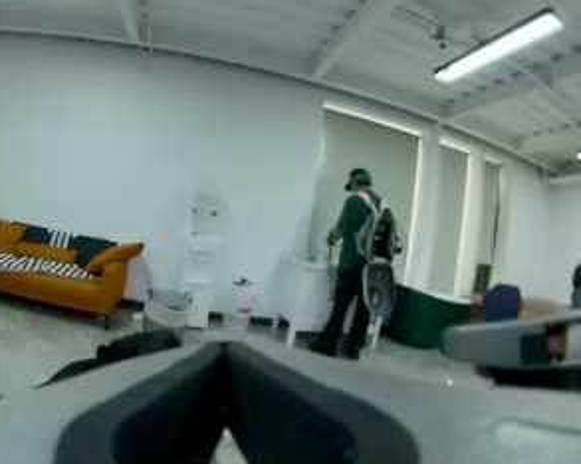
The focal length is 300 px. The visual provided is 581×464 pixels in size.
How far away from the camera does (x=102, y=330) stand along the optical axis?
80.38 inches

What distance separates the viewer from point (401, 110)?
12.201ft

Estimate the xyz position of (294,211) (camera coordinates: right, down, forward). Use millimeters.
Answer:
(47, -220, 3219)

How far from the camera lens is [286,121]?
10.304 feet

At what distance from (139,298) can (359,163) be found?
288.3cm

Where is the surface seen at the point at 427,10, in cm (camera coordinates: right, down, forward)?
(107.7, -154.1, 182.8)

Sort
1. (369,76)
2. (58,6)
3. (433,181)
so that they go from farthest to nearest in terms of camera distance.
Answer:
(433,181) > (369,76) > (58,6)

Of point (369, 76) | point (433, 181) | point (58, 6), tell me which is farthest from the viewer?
point (433, 181)

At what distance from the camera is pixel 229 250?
2.994 metres

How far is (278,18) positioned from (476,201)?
3.740 m

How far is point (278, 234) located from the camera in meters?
3.169

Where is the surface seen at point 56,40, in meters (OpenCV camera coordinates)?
(-2.441, -2.067, 2.181)

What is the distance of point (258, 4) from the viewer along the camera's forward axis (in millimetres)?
2149

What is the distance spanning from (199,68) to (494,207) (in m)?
4.792

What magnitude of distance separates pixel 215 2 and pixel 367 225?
7.640 feet

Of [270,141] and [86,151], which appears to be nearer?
[86,151]

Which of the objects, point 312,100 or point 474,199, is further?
point 474,199

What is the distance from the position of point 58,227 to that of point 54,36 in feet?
7.050

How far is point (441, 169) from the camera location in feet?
13.337

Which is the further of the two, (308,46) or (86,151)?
(308,46)

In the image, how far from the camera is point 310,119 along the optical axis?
323.9cm

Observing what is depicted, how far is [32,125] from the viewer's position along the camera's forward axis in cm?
218.7

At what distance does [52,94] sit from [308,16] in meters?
2.675
